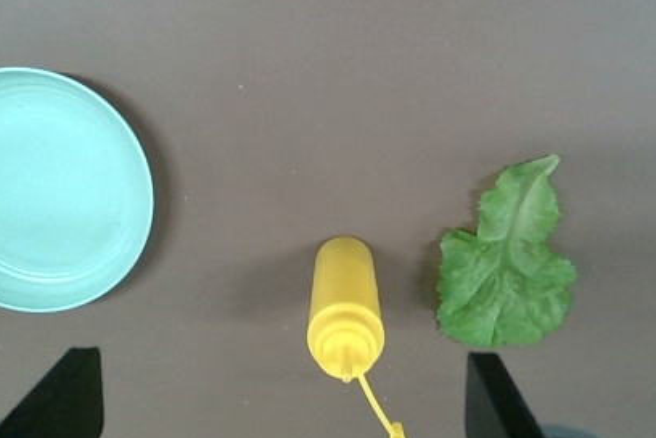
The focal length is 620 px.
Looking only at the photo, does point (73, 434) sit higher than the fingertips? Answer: No.
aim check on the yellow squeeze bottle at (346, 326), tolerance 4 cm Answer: No.
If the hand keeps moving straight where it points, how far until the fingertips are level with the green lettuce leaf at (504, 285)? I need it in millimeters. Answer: That'd be 331 mm.
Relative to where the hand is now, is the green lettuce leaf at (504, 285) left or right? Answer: For the green lettuce leaf at (504, 285), it's right.
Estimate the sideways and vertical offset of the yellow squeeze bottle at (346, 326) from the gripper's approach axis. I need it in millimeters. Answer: It's 22 mm to the right and 75 mm down.
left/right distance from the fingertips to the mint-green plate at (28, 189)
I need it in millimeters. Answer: 232 mm to the left, approximately.
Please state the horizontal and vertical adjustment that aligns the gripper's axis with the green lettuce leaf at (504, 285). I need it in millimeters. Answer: Aligning the claw with the green lettuce leaf at (504, 285) in the tool frame takes 155 mm to the right and 98 mm down.
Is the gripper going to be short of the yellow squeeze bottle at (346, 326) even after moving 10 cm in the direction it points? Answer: Yes.
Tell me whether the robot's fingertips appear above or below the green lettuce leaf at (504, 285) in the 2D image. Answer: The robot's fingertips appear below the green lettuce leaf at (504, 285) in the 2D image.
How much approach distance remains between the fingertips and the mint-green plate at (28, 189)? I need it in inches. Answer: Still 13.5 in.
